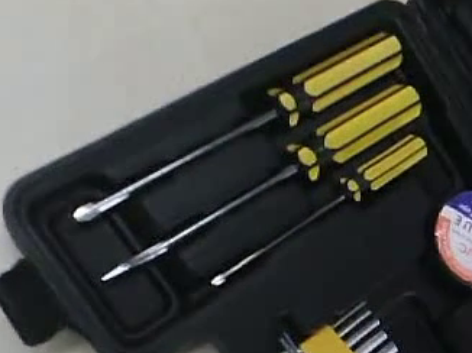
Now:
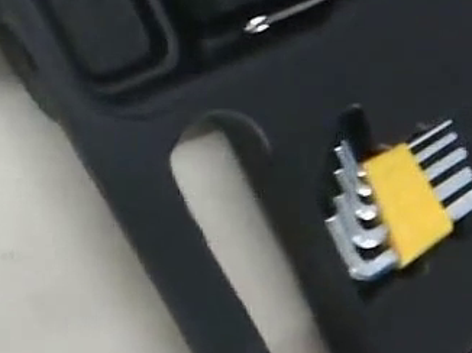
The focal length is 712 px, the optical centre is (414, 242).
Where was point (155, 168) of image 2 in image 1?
out of view
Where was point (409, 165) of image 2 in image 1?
[334, 339]
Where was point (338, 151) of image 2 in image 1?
[281, 340]
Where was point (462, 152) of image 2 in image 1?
[376, 321]
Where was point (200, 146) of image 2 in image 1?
[199, 352]
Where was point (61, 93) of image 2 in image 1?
[105, 349]
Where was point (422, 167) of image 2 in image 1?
[344, 338]
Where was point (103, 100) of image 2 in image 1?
[129, 346]
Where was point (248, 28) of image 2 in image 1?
[213, 282]
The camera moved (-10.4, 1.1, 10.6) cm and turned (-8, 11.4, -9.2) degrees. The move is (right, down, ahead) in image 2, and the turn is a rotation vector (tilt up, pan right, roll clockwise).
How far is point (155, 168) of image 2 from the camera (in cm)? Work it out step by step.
Same point in image 1: out of view, so can't triangulate
Estimated depth ≈ 15.8 cm
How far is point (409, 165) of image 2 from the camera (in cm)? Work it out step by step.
Same point in image 1: (334, 339)
Lens distortion: small
Without the rotation = (334, 339) rotated by (8, -11.4, 9.2) degrees = (180, 215)
Parallax in x = 180 − 409 = -229 px
Pixels from centre = 180 − 414 = -234 px
Depth = (focal length × move right − pixels from centre × move ahead) / parallax = (712 × (-10.4) − (-234) × 10.6) / (-229) = (-7404.8 − (-2480.4)) / (-229) = -4924.4 / (-229) = 21.5 cm
